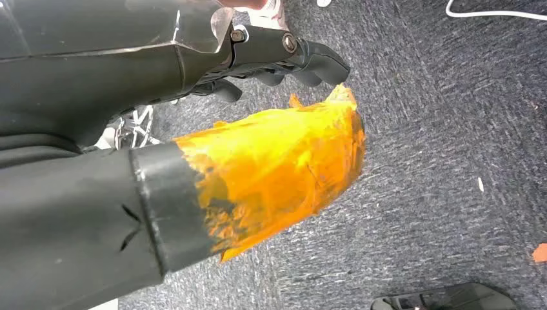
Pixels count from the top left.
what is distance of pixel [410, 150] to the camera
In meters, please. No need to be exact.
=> 0.55 m
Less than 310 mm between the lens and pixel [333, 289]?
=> nope
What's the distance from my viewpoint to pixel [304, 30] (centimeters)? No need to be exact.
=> 78 cm
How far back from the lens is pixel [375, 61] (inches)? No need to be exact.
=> 25 in
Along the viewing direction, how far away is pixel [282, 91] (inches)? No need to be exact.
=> 31 in
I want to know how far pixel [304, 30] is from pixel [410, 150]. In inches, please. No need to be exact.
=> 18 in
